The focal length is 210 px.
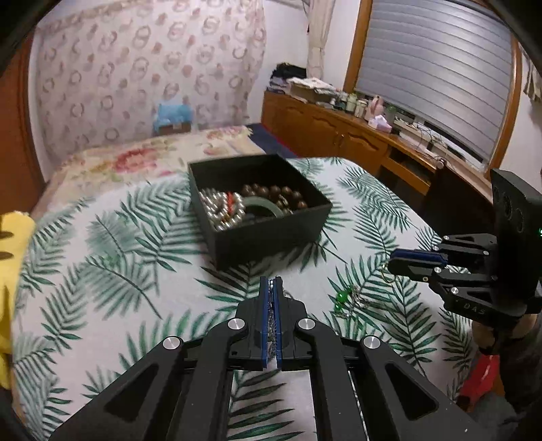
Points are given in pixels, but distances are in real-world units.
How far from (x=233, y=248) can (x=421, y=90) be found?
72.64 inches

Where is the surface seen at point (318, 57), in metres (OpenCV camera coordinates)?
(0.477, -1.743, 1.531)

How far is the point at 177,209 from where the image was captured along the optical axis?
0.251 meters

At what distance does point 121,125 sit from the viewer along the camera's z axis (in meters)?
1.374

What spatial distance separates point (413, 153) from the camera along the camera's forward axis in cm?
97.6

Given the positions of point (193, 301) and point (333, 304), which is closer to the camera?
point (193, 301)

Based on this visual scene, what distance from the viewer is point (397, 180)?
4.175 feet

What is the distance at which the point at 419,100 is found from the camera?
1.081 meters

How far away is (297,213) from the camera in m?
0.191

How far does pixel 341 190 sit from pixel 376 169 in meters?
1.084

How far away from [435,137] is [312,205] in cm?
158.4

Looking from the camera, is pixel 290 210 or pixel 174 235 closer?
pixel 174 235

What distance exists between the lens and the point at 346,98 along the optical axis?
152.2cm

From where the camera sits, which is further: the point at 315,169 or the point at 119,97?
the point at 119,97

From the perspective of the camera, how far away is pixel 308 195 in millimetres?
241

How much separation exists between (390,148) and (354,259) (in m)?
1.209

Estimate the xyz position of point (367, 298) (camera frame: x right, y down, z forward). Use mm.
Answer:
(104, 73, 201)

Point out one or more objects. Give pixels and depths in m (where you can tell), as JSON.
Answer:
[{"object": "leaf-print cloth", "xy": [111, 271], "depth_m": 0.169}, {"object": "green bangle", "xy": [264, 205]}]
